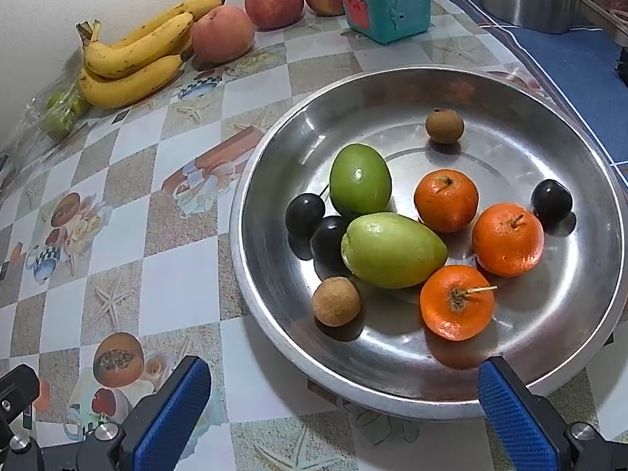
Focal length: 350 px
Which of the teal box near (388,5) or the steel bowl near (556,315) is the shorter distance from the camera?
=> The steel bowl
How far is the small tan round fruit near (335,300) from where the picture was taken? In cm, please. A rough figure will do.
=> ~17 cm
